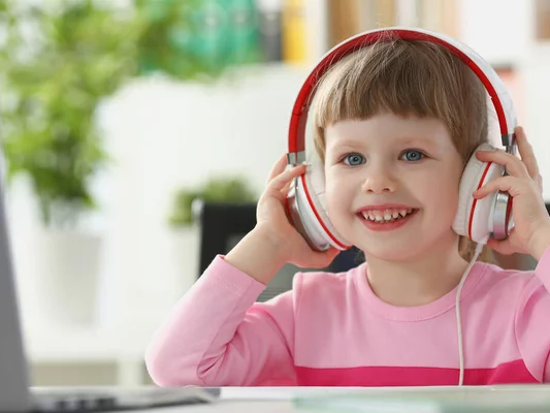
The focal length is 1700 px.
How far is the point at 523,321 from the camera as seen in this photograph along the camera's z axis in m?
2.12

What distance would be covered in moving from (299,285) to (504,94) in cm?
47

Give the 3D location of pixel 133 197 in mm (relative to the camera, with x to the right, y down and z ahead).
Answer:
(-465, -29, 5597)

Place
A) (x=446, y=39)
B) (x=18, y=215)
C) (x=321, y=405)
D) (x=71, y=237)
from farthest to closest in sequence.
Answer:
(x=18, y=215)
(x=71, y=237)
(x=446, y=39)
(x=321, y=405)

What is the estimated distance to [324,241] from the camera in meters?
2.27

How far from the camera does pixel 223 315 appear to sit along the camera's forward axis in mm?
2136

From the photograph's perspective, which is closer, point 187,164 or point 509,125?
point 509,125

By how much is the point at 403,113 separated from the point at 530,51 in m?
2.88

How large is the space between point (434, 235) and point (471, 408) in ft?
2.80

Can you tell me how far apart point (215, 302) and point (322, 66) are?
13.1 inches

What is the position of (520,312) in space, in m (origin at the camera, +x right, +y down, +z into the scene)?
(0.31, 0.13, 2.13)

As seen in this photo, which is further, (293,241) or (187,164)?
(187,164)

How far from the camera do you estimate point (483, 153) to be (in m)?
2.09

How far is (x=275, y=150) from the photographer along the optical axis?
538 cm

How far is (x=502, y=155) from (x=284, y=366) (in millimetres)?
443

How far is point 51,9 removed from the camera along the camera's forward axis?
525 cm

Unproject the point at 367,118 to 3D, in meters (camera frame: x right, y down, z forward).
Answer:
(0.11, -0.11, 2.10)

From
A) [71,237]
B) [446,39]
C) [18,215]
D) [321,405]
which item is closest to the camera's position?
[321,405]

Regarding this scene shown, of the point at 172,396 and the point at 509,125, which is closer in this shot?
the point at 172,396

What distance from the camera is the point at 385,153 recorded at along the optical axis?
2.07 meters

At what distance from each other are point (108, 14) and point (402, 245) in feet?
10.7

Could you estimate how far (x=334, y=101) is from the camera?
7.15 ft

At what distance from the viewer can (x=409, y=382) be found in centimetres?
214
